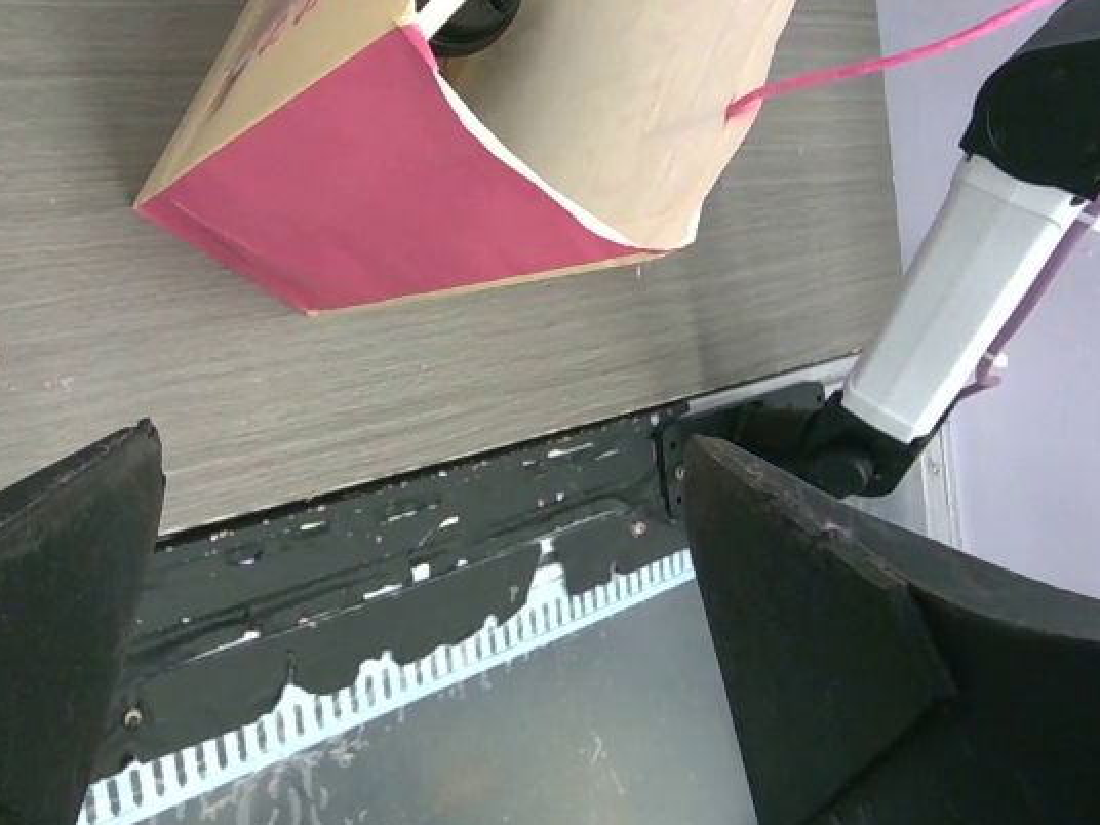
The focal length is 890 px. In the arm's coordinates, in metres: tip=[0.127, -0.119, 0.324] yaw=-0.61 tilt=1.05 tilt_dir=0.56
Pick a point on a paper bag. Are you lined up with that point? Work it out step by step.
Paper bag: at (372, 181)
Spot straight below the gripper: (43, 416)
Gap right in the picture ~ 0.061 m
Gap up in the picture ~ 0.078 m
Picture right, in the arm's axes = (cos(yaw), sin(yaw)) = (cos(-0.61), sin(-0.61)) = (0.820, -0.573)
Picture up, in the arm's axes = (-sin(yaw), cos(yaw)) = (0.573, 0.820)
Move = gap right * picture right + gap up * picture up = 0.061 * (0.820, -0.573) + 0.078 * (0.573, 0.820) = (0.095, 0.029) m
Goal = tip + move = (0.127, -0.119) + (0.095, 0.029) = (0.222, -0.090) m
Distance to move = sqrt(0.095**2 + 0.029**2) = 0.099 m
Lined up (within 0.02 m)? 0.099 >= 0.02, so no
